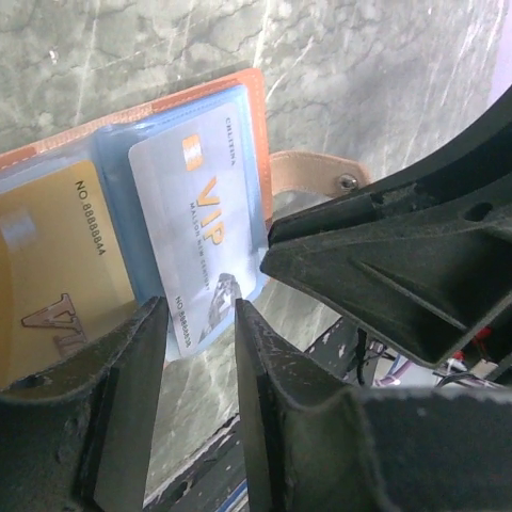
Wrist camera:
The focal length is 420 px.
Prompt: If the white VIP card @ (188, 170) were packed so it is in the same image column as the gold VIP card @ (19, 272), would that mean pushing it left?
Response: yes

Prompt: Which way should I push the white VIP card @ (188, 170) to get it farther from the gold VIP card @ (19, 272): right or left, from the camera's view?
Response: right

